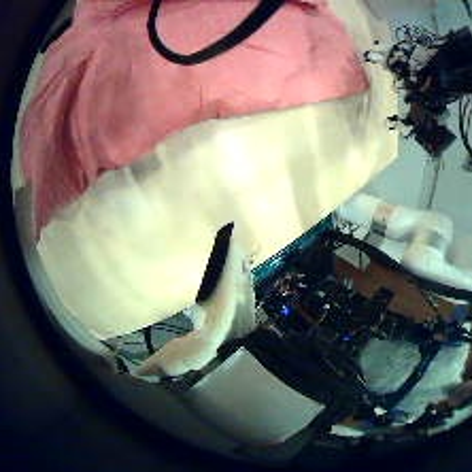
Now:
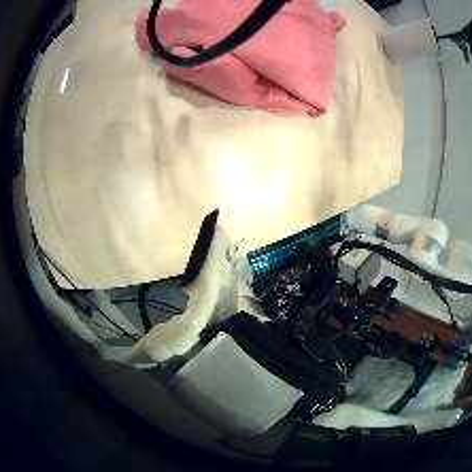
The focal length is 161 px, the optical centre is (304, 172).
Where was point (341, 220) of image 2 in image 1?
[331, 221]
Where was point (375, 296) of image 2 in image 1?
[365, 323]
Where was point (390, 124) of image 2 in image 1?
[382, 100]
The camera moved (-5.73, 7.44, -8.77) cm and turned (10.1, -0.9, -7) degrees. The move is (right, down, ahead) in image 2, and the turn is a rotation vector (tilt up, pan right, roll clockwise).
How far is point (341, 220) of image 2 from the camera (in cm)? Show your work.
Same point in image 1: (331, 221)
Lens distortion: small
Without the rotation = (331, 221) rotated by (-10.1, 0.9, 7) degrees = (327, 258)
Shift in y = 258 - 220 = 38 px
Pixels from centre = 258 - 172 = 86 px
Depth = (focal length * move down - pixels from centre * move ahead) / shift = (161 * 7.44 - 86 * (-8.77)) / 38 = (1197.84 - (-754.22)) / 38 = 1952.06 / 38 = 51.4 cm
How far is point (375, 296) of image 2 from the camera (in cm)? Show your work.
Same point in image 1: (365, 323)
Lens distortion: too large to triangulate
Depth ≈ 23.8 cm
